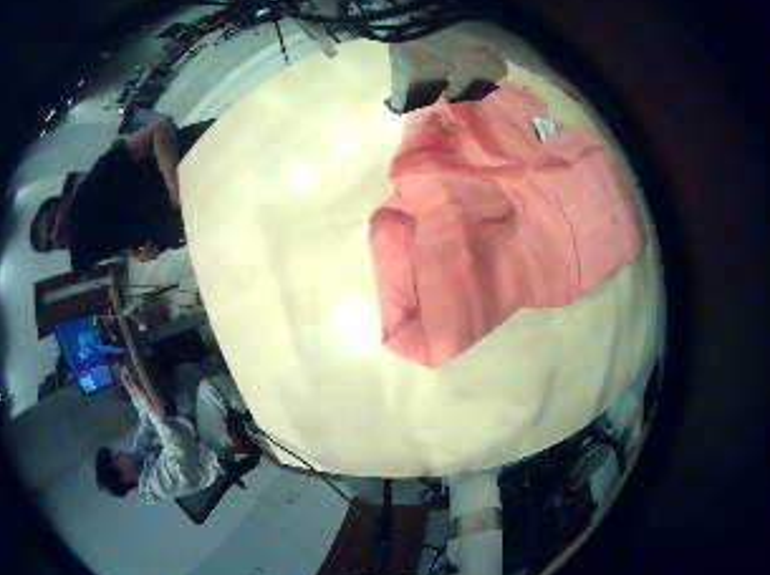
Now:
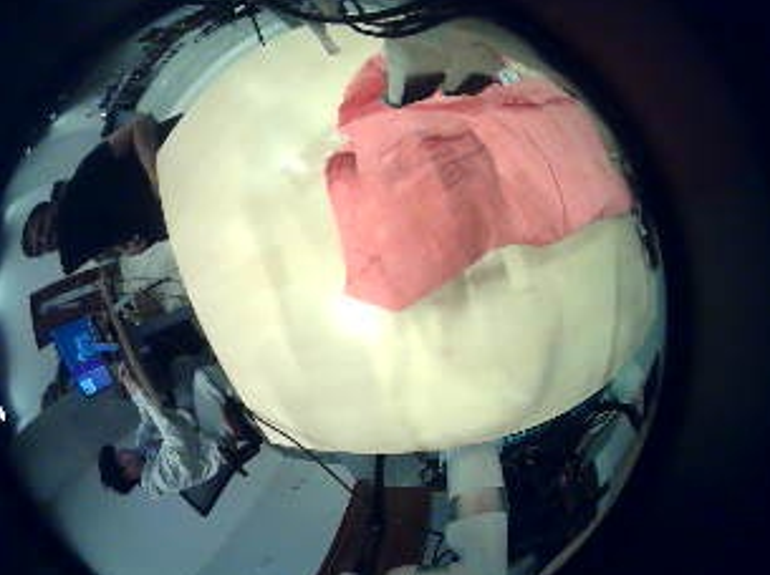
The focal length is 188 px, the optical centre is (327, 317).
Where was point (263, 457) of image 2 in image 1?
[261, 470]
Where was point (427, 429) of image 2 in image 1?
[435, 454]
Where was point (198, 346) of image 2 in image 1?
[200, 355]
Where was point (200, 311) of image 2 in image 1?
[217, 329]
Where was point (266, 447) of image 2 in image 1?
[265, 461]
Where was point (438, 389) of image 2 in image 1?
[448, 418]
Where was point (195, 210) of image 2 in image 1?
[216, 229]
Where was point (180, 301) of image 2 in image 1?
[189, 311]
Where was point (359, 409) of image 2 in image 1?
[372, 435]
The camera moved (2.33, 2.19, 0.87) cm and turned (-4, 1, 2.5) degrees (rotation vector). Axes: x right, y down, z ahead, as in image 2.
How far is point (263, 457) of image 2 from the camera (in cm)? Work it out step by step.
Same point in image 1: (261, 470)
Lens distortion: too large to triangulate
Depth ≈ 173.3 cm
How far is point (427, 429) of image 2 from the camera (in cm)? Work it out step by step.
Same point in image 1: (435, 454)
Lens distortion: too large to triangulate
Depth ≈ 23.3 cm
